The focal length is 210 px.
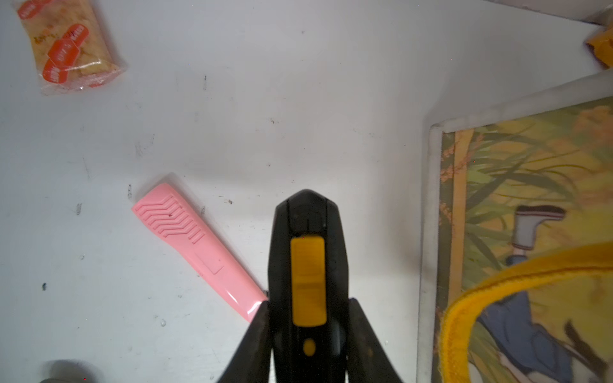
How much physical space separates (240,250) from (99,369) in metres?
0.136

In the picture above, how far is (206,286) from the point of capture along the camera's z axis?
19.2cm

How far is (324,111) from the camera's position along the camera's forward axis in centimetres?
22.9

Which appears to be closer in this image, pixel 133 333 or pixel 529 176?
pixel 529 176

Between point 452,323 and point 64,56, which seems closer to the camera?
point 452,323

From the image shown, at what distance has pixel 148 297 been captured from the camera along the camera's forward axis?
18.2 centimetres

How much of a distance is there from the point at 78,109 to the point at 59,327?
169mm

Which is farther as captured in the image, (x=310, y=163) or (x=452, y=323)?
(x=310, y=163)

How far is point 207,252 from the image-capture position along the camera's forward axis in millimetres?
182

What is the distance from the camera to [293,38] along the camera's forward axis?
0.760 feet

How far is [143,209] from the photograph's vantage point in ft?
0.578

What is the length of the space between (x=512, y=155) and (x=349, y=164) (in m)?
0.127

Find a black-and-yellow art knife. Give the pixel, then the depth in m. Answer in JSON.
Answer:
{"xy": [306, 261], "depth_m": 0.080}

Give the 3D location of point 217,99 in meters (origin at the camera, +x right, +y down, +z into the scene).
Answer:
(-0.086, -0.081, 0.210)

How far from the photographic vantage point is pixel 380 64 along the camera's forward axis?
0.247m

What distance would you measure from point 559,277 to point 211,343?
9.15 inches

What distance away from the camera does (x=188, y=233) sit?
0.181 metres

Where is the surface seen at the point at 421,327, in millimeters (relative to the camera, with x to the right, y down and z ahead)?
(120, 136, 222)
